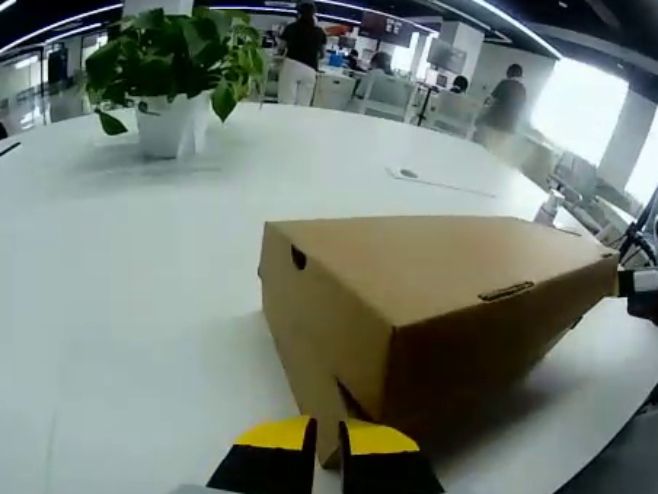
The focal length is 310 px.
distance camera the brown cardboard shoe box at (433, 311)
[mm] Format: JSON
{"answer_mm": 93}
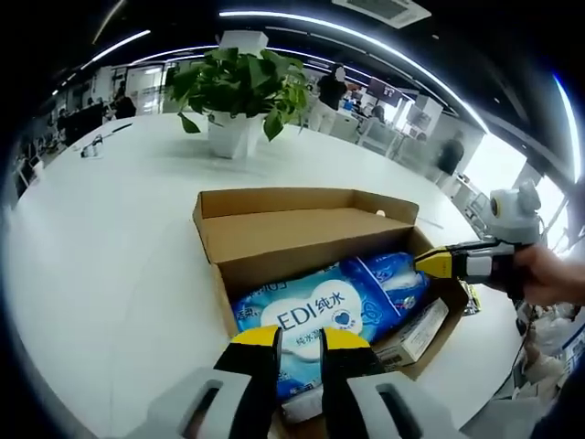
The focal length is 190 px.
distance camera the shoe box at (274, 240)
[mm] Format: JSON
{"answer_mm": 188}
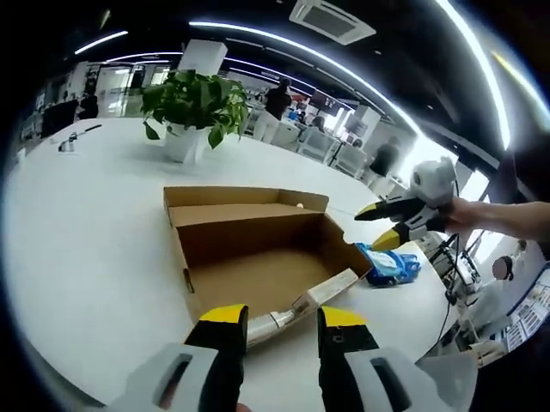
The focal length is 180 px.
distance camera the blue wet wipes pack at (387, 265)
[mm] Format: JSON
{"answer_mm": 397}
